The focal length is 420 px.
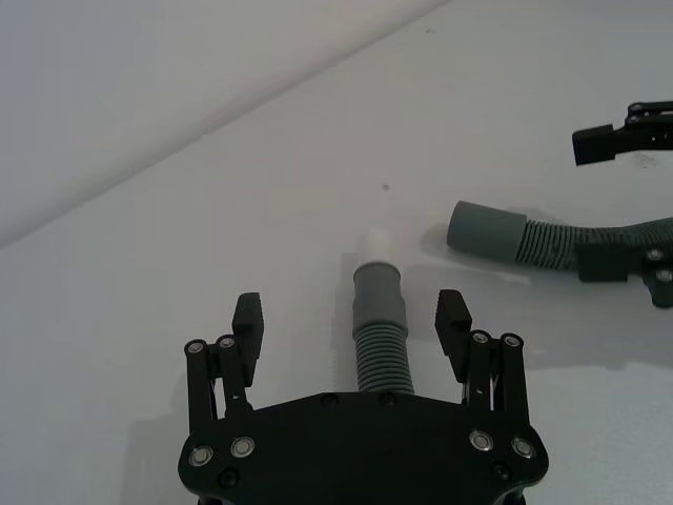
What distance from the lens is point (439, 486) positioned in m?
0.08

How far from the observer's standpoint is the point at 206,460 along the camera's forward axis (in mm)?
87

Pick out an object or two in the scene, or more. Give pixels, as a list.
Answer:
- white-tipped hose [379,352]

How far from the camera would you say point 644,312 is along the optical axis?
20.8 cm

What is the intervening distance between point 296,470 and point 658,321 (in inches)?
8.28

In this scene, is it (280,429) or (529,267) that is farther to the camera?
(529,267)

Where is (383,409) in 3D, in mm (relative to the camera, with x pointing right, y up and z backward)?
(11, -37, -98)

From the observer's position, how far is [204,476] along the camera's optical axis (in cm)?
8.4

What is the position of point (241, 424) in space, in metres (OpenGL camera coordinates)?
(-0.022, -0.039, -0.095)

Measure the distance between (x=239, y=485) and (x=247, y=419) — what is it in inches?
0.68

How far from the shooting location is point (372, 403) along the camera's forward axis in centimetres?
10.0

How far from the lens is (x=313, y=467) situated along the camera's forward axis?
83 millimetres

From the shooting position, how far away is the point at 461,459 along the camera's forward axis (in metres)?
0.09

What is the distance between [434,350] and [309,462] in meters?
0.12

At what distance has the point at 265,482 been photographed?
0.08 metres

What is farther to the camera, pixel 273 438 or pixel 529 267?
pixel 529 267

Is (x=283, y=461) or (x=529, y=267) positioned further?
(x=529, y=267)

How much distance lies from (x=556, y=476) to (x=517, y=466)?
0.09m
